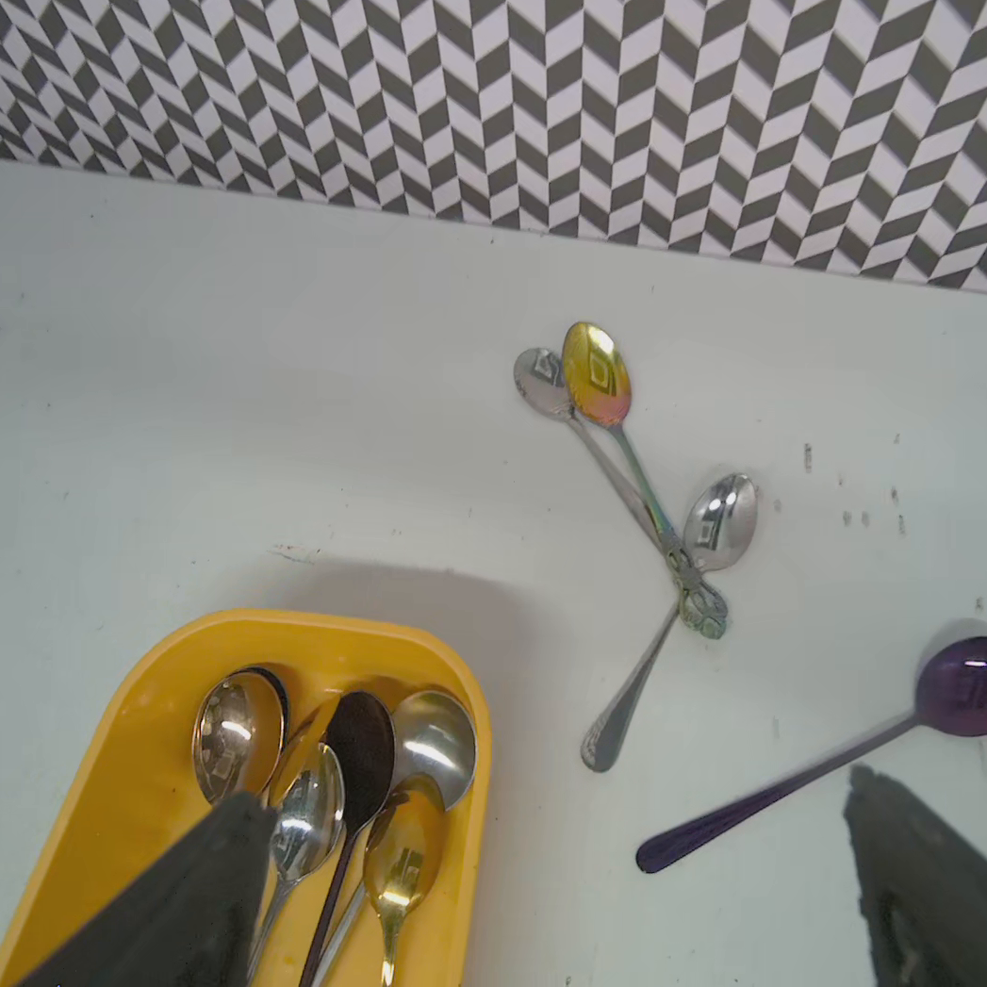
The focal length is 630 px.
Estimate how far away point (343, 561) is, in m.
0.367
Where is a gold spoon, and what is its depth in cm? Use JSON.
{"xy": [407, 835], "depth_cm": 28.4}
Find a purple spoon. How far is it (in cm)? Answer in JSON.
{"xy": [978, 682], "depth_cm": 30.9}
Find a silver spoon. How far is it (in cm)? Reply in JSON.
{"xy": [721, 521], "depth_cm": 36.1}
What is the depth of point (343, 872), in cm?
28.1
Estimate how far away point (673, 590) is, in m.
0.356
